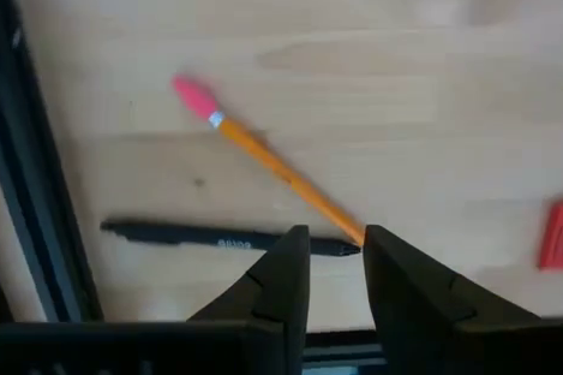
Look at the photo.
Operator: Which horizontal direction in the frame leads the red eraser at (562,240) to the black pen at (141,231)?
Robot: left
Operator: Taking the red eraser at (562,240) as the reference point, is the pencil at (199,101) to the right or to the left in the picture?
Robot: left
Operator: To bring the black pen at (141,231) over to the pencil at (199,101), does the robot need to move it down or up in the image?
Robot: up
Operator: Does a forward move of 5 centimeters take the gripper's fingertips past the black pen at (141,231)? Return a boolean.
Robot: false
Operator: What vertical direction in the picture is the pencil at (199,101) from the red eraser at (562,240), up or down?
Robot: up
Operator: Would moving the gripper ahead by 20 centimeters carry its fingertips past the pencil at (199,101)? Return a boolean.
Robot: true
